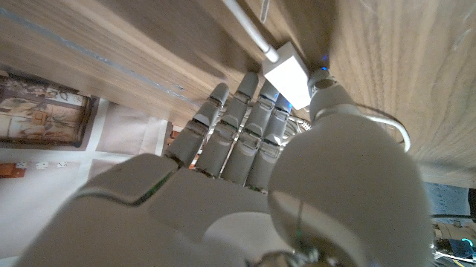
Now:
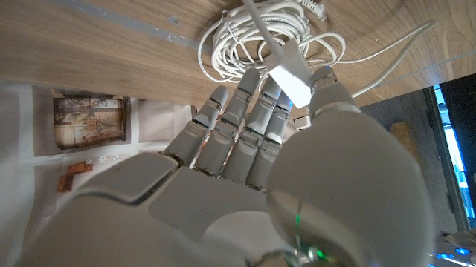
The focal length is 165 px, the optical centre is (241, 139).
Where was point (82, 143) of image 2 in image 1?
[19, 138]
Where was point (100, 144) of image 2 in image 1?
[44, 146]
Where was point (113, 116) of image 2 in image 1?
[72, 113]
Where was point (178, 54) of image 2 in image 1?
[172, 100]
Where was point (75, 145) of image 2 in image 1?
[6, 139]
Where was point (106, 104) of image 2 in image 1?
[67, 98]
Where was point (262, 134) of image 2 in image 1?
moved
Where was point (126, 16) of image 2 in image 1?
[127, 67]
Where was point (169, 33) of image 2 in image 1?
[169, 89]
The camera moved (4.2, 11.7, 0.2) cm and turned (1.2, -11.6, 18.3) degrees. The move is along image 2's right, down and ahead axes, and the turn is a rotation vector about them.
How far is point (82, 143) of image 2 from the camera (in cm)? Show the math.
Same point in image 1: (19, 138)
Lens distortion: small
Corrected for the turn = (19, 138) rotated by (-1.2, 11.6, -18.3) degrees = (101, 193)
Disparity in y = 193 - 143 = 50 px
Pixels from centre = 193 - 139 = 54 px
Depth = (focal length * move down - pixels from centre * move ahead) / disparity = (165 * 11.7 - 54 * 0.2) / 50 = (1930.5 - 10.8) / 50 = 1919.7 / 50 = 38.4 cm
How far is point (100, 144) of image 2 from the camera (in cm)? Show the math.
Same point in image 1: (44, 146)
Lens distortion: small
Corrected for the turn = (44, 146) rotated by (-1.2, 11.6, -18.3) degrees = (119, 194)
Disparity in y = 194 - 144 = 50 px
Pixels from centre = 194 - 139 = 55 px
Depth = (focal length * move down - pixels from centre * move ahead) / disparity = (165 * 11.7 - 55 * 0.2) / 50 = (1930.5 - 11) / 50 = 1919.5 / 50 = 38.4 cm
